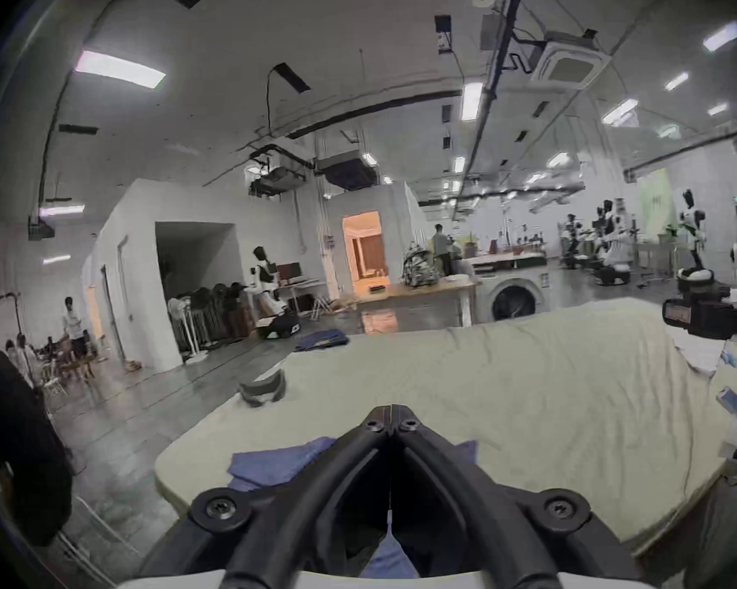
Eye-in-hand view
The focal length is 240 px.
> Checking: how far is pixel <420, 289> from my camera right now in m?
1.59
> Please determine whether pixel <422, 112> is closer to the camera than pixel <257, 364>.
No.
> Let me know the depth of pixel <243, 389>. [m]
0.68
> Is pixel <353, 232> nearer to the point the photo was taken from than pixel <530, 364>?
No.
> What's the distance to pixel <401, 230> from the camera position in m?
6.50
